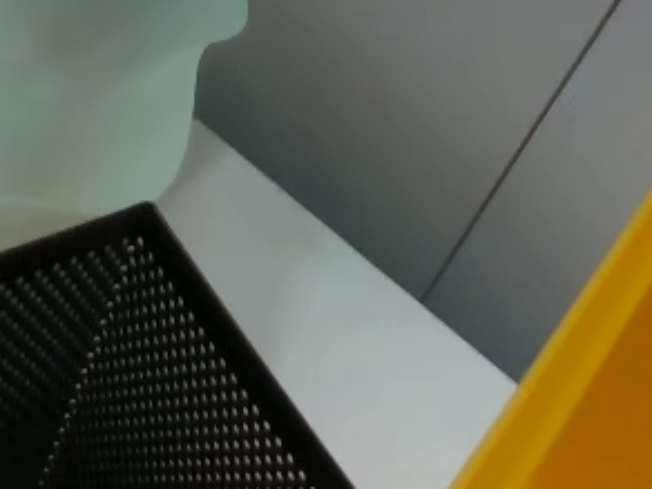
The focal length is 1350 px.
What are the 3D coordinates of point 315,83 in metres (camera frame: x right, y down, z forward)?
(-0.003, -0.048, 0.403)

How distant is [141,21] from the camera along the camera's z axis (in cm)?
35.3

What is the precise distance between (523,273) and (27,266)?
209 mm

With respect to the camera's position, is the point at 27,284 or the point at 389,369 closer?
the point at 27,284

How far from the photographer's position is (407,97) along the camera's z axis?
38.5 cm

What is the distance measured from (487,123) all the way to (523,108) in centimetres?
1.3

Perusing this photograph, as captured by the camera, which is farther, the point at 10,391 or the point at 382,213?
the point at 382,213

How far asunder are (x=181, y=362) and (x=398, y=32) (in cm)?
16.6

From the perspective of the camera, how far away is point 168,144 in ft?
1.021

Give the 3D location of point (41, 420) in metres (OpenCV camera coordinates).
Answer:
(-0.054, 0.034, 0.263)

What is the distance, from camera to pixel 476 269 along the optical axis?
40.4 cm

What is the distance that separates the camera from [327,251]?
0.376m

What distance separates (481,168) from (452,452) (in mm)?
84

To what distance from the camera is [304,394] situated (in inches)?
13.55

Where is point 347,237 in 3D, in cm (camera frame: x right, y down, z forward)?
(0.7, -0.2, 42.7)

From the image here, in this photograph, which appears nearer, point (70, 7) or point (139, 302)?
point (139, 302)

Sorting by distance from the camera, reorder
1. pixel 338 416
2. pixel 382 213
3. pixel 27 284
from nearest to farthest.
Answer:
pixel 27 284 → pixel 338 416 → pixel 382 213

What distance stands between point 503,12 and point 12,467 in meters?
0.169

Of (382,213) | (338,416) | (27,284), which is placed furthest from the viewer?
(382,213)

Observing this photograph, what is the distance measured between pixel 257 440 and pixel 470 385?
14.3 centimetres

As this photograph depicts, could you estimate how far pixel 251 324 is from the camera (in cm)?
35.2

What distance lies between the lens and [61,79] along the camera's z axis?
366mm

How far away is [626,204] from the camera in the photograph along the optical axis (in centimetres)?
35.9
